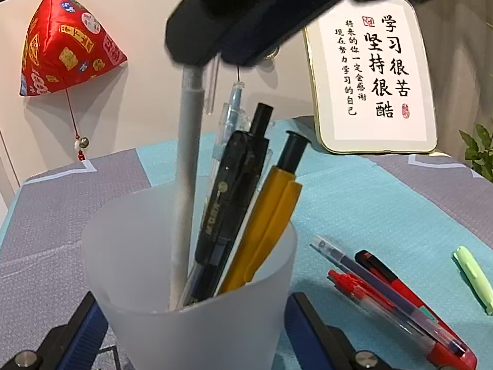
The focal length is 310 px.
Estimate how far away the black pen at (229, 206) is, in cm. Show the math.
Actual size ≈ 1.2 cm
Opposite edges: (208, 200), (247, 212)
Size in the image = √((247 - 208)² + (212 - 200)²) = 41 px
Depth = focal length × actual size / size in the image = 310 × 1.2 / 41 = 9.1 cm
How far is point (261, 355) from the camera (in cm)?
10.9
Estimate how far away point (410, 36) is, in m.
0.307
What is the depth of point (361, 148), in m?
0.345
